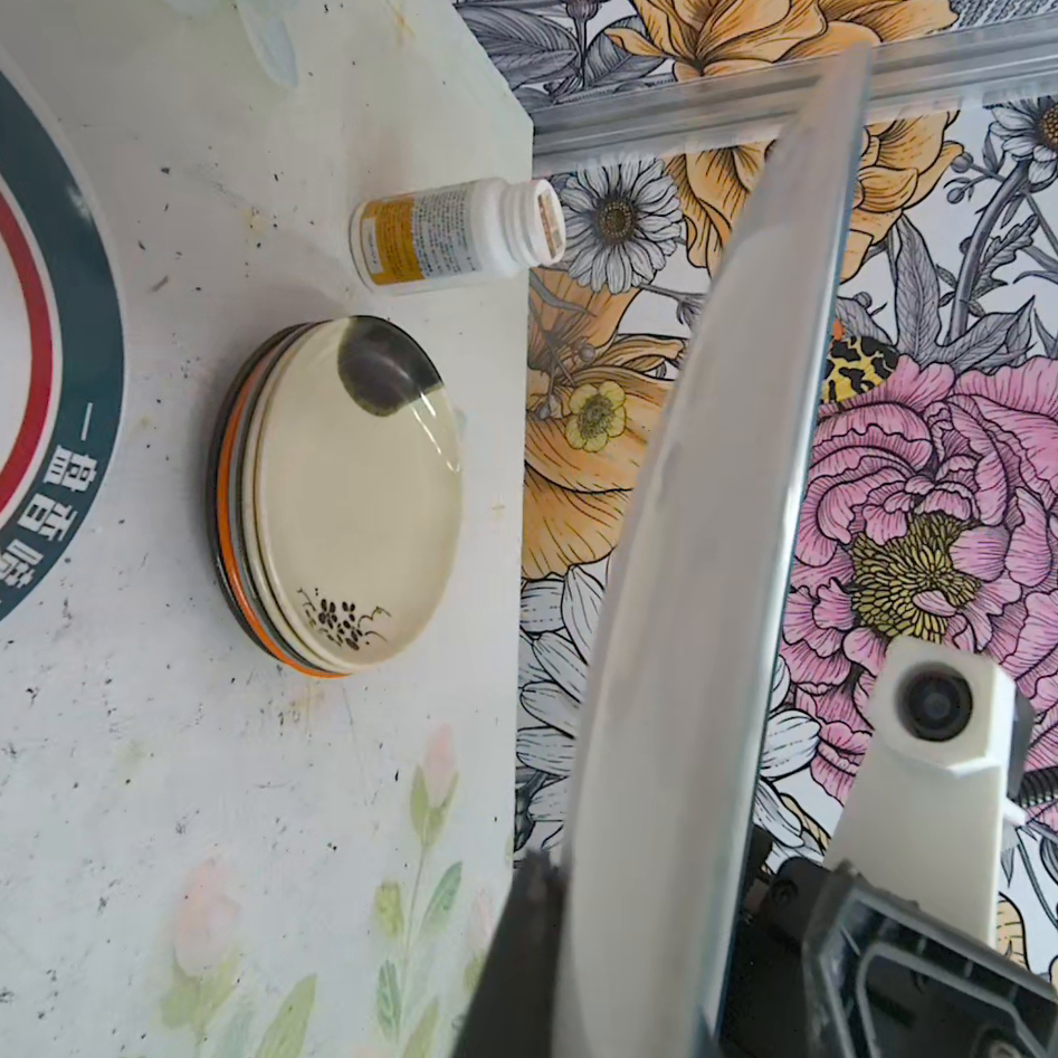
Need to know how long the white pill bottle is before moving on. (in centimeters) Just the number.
11.3
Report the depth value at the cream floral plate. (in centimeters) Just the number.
35.8
